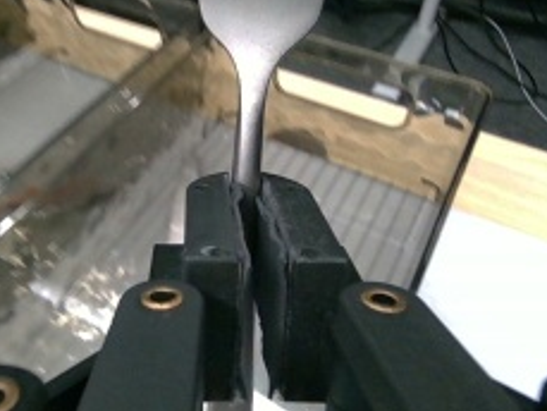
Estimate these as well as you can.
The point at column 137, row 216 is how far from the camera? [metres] It's about 0.297 metres away.
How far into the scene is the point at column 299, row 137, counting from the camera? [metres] Estimated at 0.341 metres.
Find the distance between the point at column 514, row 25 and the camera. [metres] Maybe 1.653 metres.
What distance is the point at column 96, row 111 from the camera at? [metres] The point at column 96, row 111 sits about 0.249 metres away.
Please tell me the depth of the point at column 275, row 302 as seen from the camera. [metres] About 0.081 metres from the camera.
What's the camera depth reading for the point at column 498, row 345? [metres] 0.268 metres or so.
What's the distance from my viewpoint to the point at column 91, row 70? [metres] Approximately 0.385 metres.
